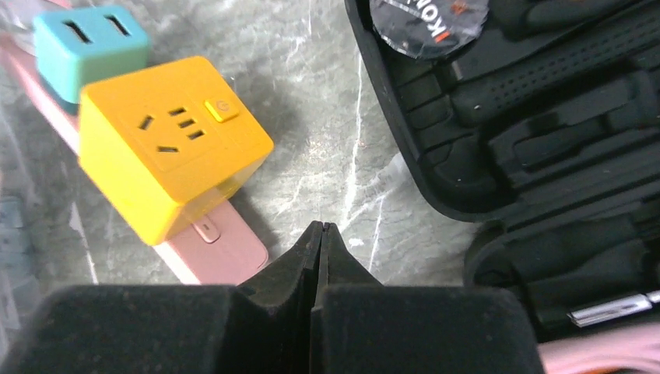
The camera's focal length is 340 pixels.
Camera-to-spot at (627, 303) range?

approx. 165 mm

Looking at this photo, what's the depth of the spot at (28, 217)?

approx. 249 mm

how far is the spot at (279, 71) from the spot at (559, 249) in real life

approx. 180 mm

